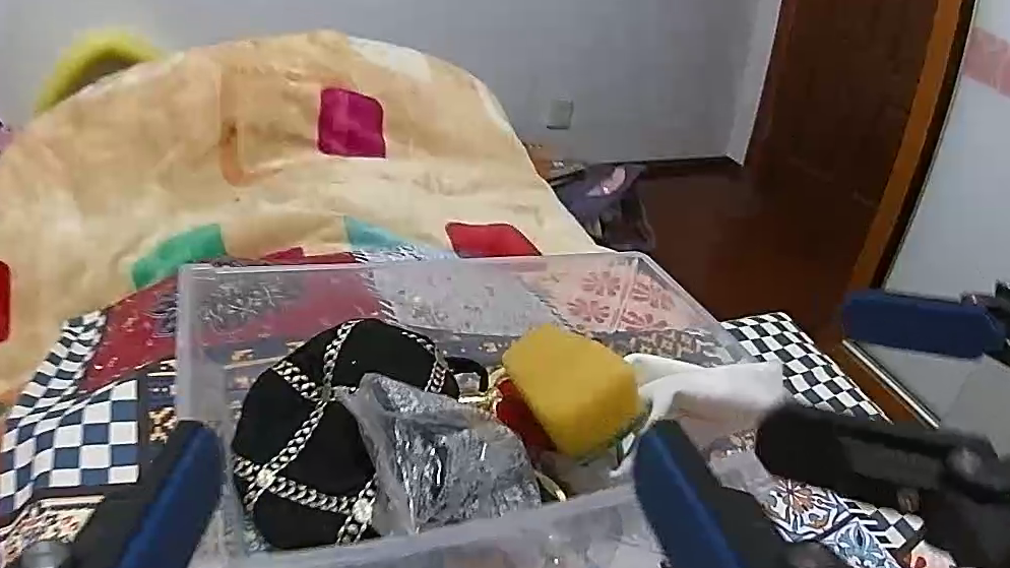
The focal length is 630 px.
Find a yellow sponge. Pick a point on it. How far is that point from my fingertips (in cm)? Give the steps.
Where the fingertips would meet: at (429, 427), depth ≈ 13.1 cm
Yellow sponge: at (578, 389), depth ≈ 22.5 cm
Ahead = object depth − fingertip depth = 22.5 − 13.1 = 9.4 cm
Right of the fingertips ≈ 5.5 cm
Down from the fingertips ≈ 1.2 cm
Total distance = √(ahead² + right² + down²) = √(9.4² + 5.5² + 1.2²) = 11.0 cm
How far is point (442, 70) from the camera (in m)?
0.859
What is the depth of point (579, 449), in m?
0.224
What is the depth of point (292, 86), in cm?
70.5
